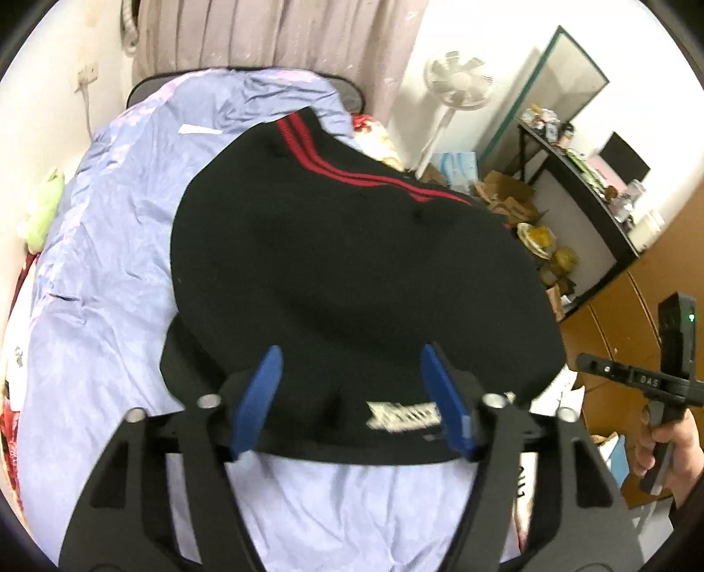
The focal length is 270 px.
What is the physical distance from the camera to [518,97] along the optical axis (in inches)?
40.48

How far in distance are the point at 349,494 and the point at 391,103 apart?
135.7cm

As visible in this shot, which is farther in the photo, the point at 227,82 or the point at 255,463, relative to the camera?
the point at 227,82

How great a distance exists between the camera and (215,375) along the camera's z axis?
0.717 ft

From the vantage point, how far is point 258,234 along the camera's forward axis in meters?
0.183

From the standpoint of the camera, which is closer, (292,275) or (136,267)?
(292,275)

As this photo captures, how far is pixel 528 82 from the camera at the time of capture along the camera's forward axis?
3.046 feet

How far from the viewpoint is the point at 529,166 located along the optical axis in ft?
5.031

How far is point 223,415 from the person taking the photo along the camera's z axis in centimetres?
6.8

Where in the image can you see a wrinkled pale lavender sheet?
(110, 264)

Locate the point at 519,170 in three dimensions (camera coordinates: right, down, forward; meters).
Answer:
(1.164, -0.780, 1.496)

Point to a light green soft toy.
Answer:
[44,207]

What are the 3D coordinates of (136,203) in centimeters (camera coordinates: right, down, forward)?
(-40.6, -15.2, 37.8)

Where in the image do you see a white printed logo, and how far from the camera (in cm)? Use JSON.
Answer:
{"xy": [401, 417], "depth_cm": 18.7}

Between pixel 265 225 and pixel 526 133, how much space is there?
162.1cm

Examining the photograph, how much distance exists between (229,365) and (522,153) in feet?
6.079

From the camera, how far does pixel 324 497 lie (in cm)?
25.5

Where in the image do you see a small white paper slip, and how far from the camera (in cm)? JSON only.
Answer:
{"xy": [200, 130], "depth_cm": 58.7}

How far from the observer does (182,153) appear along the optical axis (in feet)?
1.640

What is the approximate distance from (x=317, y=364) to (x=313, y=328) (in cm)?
2.5

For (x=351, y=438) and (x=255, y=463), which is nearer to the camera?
(x=351, y=438)
